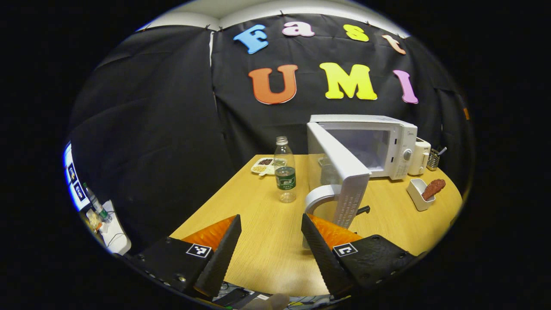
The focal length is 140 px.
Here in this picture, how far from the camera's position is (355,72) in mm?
583

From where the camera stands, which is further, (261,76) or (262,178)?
(261,76)

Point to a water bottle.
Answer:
[285, 172]

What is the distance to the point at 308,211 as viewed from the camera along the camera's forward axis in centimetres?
15.0

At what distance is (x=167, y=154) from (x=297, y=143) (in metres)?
0.77

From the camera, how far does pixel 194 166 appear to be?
0.73 metres

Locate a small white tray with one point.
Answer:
(415, 193)

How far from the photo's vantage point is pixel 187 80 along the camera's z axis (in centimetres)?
58.1

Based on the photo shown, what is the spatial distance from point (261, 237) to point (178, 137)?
711 millimetres

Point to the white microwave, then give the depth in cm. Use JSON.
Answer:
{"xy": [379, 144], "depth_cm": 43.9}

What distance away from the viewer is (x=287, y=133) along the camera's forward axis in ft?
2.65

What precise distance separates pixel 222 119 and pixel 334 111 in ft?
2.30

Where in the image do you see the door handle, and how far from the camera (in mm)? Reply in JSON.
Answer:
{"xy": [320, 198], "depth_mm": 141}

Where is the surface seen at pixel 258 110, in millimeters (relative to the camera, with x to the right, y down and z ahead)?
(-96, -322, 792)

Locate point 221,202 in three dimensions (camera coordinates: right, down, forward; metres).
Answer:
(-0.176, 0.172, 0.414)

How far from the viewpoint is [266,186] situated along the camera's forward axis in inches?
19.37

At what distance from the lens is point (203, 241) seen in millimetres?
79

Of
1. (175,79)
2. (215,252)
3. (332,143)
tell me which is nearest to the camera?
(215,252)

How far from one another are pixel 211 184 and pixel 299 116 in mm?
741

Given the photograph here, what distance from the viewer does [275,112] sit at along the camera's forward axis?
0.78 metres

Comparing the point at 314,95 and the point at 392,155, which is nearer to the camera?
the point at 392,155
